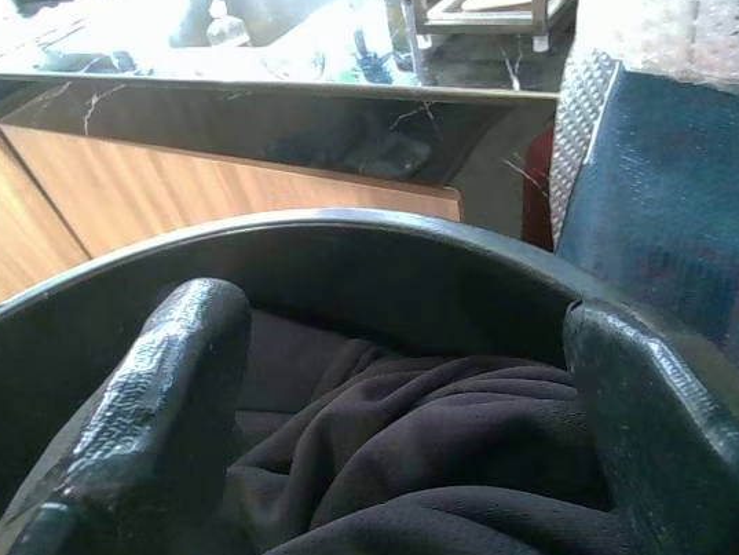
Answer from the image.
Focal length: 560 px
the point at (219, 479) camera depth: 3.2 inches
the dark crumpled cloth @ (436, 463) distance from the point at (84, 247): 48.3 inches
range offset the point at (41, 146) behind the point at (657, 440): 35.3 inches
farther of the point at (249, 187) and the dark crumpled cloth @ (436, 463): The point at (249, 187)
the point at (388, 285) camera distance: 7.9 inches
